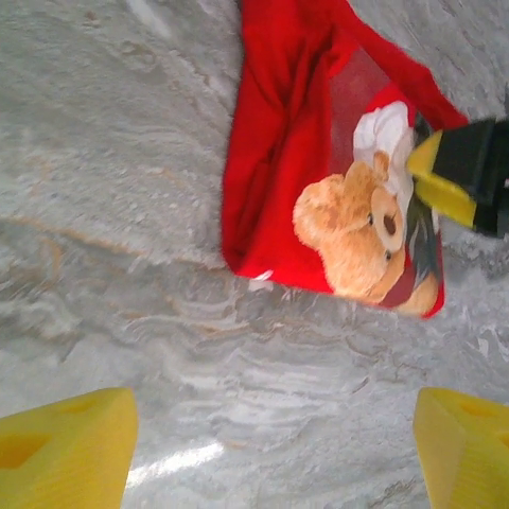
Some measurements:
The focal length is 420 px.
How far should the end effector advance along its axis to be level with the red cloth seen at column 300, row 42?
25.2 centimetres.
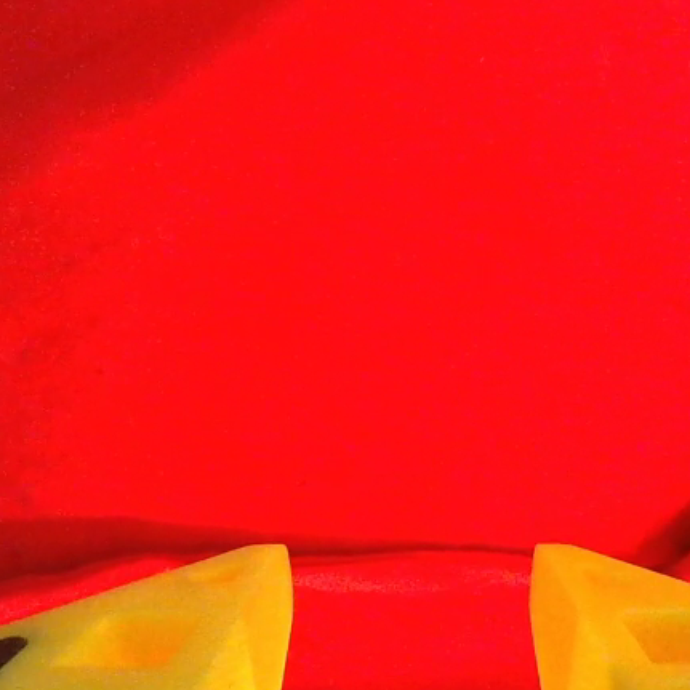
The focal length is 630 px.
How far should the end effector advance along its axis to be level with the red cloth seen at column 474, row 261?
11.3 centimetres.
